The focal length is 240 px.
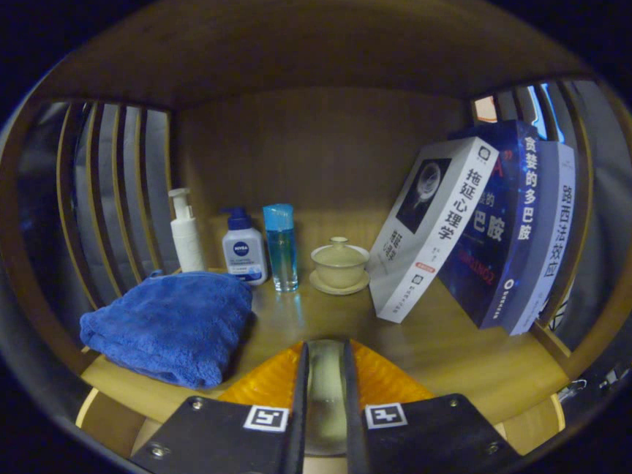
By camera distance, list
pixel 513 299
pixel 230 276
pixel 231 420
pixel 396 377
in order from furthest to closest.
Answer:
pixel 230 276, pixel 513 299, pixel 396 377, pixel 231 420

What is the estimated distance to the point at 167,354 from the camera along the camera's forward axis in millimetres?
143

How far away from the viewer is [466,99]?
0.925ft

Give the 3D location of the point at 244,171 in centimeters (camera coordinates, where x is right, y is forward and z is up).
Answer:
(-12.0, 37.6, 12.7)

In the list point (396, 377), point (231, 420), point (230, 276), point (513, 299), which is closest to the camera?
point (231, 420)

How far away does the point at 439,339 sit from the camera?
0.704 feet

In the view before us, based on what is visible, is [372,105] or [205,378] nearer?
[205,378]

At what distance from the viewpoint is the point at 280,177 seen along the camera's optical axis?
1.237 feet

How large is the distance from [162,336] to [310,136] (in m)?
0.361

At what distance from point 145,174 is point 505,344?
55.0cm

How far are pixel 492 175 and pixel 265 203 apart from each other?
0.334 metres

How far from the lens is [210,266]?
1.435 feet

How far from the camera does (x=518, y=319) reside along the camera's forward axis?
0.180 metres

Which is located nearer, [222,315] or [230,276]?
[222,315]

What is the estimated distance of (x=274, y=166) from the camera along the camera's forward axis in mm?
371

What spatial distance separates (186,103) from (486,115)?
50.7 centimetres

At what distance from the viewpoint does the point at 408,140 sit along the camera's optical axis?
0.339 m

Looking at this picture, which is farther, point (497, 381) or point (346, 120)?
point (346, 120)

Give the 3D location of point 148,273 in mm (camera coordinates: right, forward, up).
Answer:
(-261, 300, -58)

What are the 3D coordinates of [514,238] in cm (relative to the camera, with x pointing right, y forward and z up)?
(19.2, 17.4, 0.4)

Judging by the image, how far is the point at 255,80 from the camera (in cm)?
27.8

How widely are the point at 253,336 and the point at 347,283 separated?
14.5 centimetres

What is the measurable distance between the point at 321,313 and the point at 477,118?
433 millimetres
